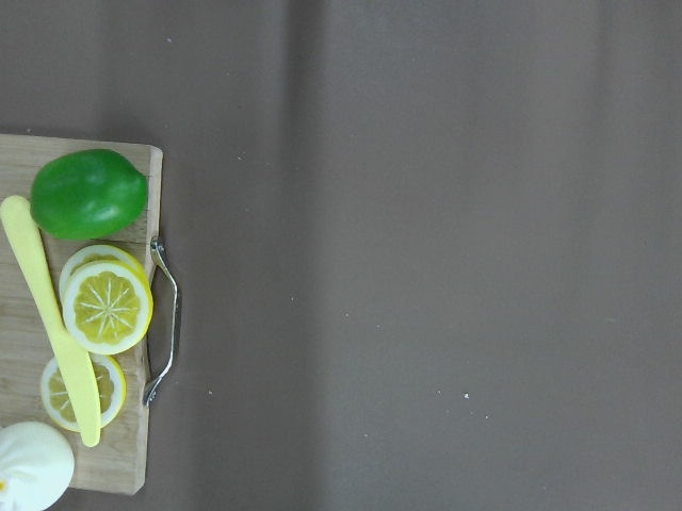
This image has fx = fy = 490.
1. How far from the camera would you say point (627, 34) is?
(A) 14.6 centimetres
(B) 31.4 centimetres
B
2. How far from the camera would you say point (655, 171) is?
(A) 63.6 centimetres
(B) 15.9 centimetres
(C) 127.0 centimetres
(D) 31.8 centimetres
D
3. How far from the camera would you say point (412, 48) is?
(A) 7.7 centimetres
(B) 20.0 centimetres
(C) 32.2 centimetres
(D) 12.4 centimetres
C
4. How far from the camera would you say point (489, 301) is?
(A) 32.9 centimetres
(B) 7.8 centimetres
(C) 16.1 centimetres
A
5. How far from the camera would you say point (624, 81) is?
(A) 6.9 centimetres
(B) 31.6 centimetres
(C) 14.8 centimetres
B
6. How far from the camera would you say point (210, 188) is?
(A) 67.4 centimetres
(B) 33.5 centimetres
B
